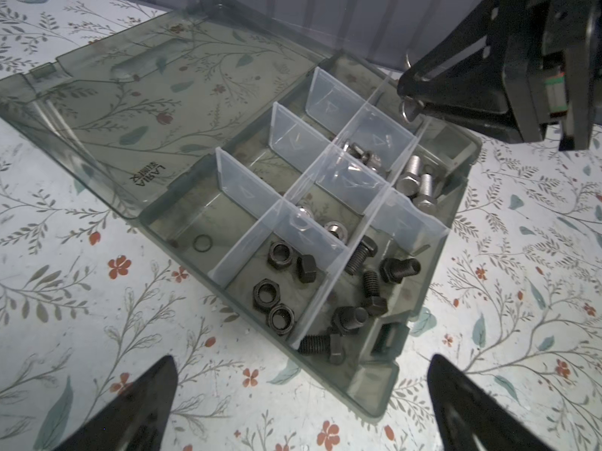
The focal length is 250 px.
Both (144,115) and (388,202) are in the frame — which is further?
(144,115)

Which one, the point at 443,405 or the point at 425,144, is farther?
the point at 425,144

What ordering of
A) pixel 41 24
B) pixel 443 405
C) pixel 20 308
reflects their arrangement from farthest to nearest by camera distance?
pixel 41 24 → pixel 20 308 → pixel 443 405

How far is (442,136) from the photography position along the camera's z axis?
1.009 ft

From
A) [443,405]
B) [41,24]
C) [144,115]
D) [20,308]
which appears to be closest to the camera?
[443,405]

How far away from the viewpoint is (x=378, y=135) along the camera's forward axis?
0.273 metres

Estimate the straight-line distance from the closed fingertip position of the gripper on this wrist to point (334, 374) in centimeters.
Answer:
12.3

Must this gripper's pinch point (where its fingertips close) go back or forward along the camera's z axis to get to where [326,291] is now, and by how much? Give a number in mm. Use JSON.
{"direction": "forward", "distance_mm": 71}

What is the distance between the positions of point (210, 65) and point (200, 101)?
61 millimetres

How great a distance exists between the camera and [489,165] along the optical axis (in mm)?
355

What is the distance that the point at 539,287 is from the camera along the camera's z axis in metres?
0.283

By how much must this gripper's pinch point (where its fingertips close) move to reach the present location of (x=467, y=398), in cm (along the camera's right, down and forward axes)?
(4.8, -0.4, -2.1)

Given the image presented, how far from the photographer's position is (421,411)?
7.99 inches

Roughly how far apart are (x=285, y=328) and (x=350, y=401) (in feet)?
0.213

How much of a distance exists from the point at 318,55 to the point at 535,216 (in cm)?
36.2

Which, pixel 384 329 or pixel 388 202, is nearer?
pixel 384 329

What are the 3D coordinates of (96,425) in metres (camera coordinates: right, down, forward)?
(-0.051, 0.047, 0.064)

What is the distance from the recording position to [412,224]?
230 mm

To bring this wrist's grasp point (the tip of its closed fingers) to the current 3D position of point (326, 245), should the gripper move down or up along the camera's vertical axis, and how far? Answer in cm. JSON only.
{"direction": "up", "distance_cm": 3.6}

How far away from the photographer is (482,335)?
0.243m

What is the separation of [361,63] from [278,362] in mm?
317

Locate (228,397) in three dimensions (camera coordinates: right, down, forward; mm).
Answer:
(-51, 114, 179)

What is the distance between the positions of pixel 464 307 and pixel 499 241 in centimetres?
10.5

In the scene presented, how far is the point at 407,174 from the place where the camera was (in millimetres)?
277

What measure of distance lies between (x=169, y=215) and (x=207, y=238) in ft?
0.121

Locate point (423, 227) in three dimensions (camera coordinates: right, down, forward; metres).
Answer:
(0.109, 0.002, 0.224)

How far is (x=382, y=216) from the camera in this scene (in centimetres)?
24.5
